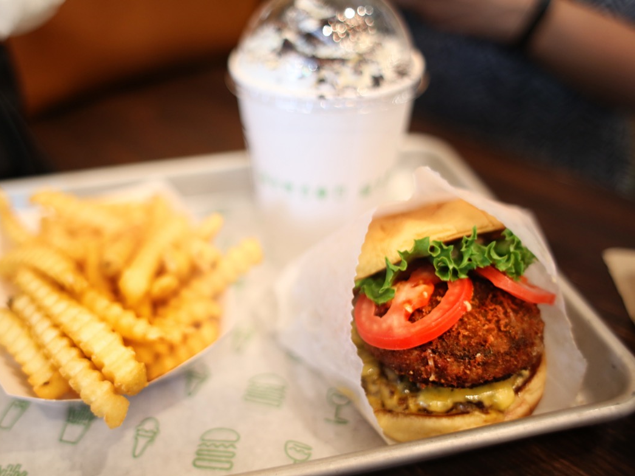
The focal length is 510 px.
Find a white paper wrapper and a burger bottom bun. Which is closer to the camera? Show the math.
White paper wrapper: at (333, 286), depth ≈ 28.3 cm
Burger bottom bun: at (462, 420), depth ≈ 25.3 cm
Compare the depths: 25.3 < 28.3
Closer: burger bottom bun
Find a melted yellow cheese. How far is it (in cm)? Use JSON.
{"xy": [429, 396], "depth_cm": 26.0}
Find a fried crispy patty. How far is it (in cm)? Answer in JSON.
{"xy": [473, 342], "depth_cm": 25.5}
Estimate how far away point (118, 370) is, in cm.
23.9
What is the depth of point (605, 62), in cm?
45.5
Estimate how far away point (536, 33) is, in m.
0.485
